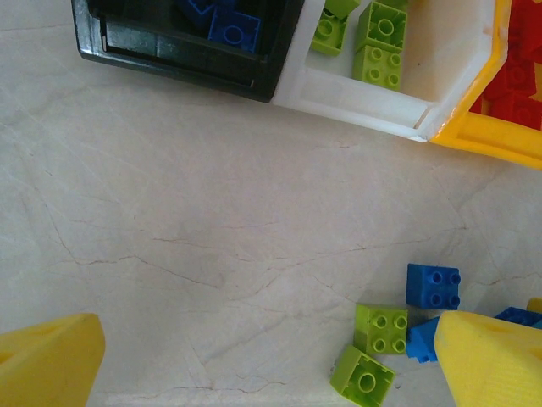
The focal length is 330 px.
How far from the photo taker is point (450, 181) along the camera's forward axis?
28.0 cm

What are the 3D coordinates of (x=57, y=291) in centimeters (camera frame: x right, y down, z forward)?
(-13.2, 5.5, 20.8)

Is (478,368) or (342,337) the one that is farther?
(342,337)

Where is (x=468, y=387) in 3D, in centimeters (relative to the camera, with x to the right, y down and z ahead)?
(5.0, 4.5, 8.1)

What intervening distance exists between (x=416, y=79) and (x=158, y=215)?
0.714 ft

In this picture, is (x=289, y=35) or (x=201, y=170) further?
(x=201, y=170)

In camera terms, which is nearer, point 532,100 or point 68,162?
point 68,162

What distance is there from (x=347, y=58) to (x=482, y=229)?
7.24 inches

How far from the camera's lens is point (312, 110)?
22.5cm

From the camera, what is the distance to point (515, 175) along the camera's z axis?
0.296m

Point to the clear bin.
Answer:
[356,95]

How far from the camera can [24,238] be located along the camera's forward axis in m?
0.206

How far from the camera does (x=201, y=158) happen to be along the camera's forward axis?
0.771ft

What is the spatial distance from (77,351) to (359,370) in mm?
199

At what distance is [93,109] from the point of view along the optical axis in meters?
0.222

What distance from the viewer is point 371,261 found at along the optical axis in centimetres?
25.7

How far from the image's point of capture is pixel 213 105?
0.240 meters

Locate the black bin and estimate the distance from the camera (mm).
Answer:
[169,63], 202 mm

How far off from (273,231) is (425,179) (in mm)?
138
